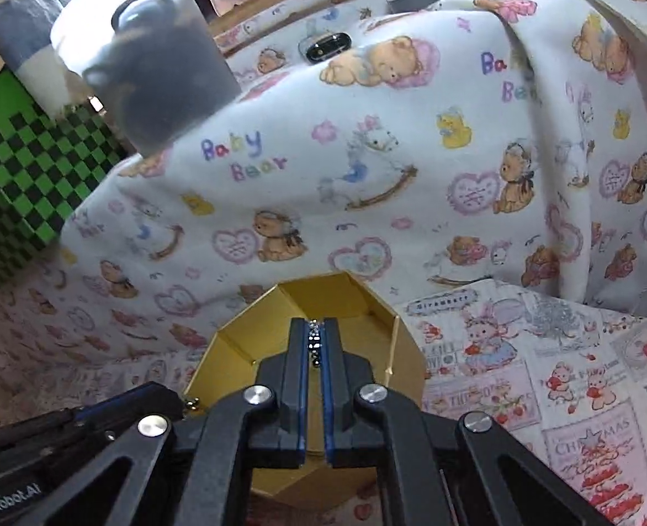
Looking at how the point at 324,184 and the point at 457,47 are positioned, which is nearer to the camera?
the point at 457,47

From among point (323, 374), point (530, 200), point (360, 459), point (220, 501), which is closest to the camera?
point (220, 501)

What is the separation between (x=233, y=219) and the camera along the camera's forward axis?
0.573ft

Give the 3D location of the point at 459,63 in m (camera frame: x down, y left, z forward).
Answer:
(-0.081, -0.057, 0.113)

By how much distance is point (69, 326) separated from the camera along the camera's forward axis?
0.268 meters

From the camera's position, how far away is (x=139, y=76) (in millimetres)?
138

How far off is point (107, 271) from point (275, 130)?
0.167 metres

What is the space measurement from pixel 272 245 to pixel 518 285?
0.516ft

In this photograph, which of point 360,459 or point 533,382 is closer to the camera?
point 360,459

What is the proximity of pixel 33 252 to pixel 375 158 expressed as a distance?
23.4cm

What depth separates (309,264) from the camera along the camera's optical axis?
0.638 feet

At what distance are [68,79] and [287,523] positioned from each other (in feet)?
1.002

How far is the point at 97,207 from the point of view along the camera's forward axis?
0.567 ft

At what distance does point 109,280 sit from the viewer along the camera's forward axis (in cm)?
21.4

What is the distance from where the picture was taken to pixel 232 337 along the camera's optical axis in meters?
0.205

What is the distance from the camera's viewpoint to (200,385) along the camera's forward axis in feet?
0.584

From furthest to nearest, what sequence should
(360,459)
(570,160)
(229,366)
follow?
(229,366), (570,160), (360,459)

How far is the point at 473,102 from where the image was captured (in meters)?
0.124

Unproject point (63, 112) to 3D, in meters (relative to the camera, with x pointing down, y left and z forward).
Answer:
(-0.105, 0.188, 0.172)

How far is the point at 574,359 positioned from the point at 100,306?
13.22 inches

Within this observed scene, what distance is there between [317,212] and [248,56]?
0.140m

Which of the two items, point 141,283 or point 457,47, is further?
point 141,283

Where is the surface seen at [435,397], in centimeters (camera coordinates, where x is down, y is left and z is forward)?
(6.7, -5.6, 15.3)
